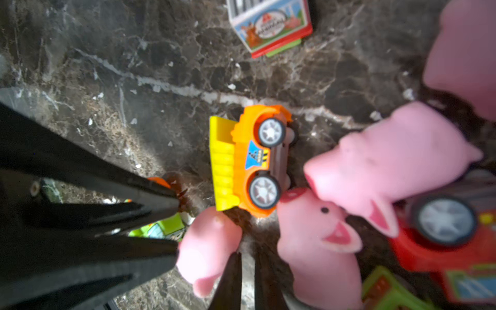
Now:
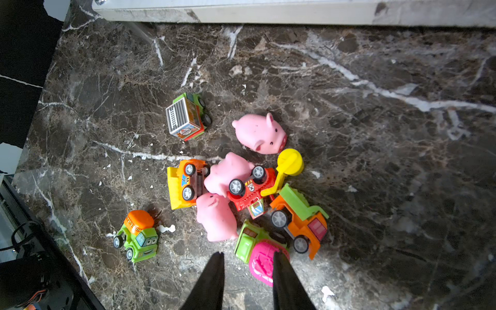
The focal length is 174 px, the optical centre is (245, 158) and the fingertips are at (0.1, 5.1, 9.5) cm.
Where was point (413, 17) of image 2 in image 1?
out of view
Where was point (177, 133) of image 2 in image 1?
[248, 28]
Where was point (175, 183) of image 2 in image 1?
[226, 157]
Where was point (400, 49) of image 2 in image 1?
out of view
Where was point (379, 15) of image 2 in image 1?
out of view
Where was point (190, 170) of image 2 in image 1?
[271, 134]
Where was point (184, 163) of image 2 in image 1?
[255, 115]
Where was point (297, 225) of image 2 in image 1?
out of view
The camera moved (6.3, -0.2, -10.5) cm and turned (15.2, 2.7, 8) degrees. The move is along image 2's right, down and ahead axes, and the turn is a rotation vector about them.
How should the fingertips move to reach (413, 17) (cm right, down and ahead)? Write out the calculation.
In image 1: out of view, so can't triangulate
Estimated depth: about 9.2 cm
Right of the camera: about 8.9 cm
Down from the camera: about -7.0 cm
Offset = (right, down, depth) - fingertips = (8.9, -7.0, 9.2) - (0.1, 5.1, 9.5) = (8.8, -12.1, -0.3) cm
Is that point where the fingertips would close? no
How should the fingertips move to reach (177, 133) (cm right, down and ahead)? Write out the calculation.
In image 1: (248, 28)
Lens distortion: small
Corrected for the turn = (248, 28) rotated by (-15.2, -2.7, -8) degrees = (227, 90)
Disparity in x = 227 - 177 = 50 px
Pixels from centre = 227 - 245 = -18 px
Depth = (focal length * move right - pixels from centre * move ahead) / disparity = (174 * 6.3 - (-18) * (-10.5)) / 50 = (1096.2 - 189) / 50 = 907.2 / 50 = 18.1 cm
Right of the camera = (x - centre x) * depth / focal length = (177 - 245) * 18.1 / 174 = -7.1 cm
Down from the camera = (y - centre y) * depth / focal length = (133 - 158) * 18.1 / 174 = -2.6 cm
Offset = (right, down, depth) - fingertips = (-7.1, -2.6, 18.1) - (0.1, 5.1, 9.5) = (-7.2, -7.7, 8.6) cm
Is that point where the fingertips would close? no
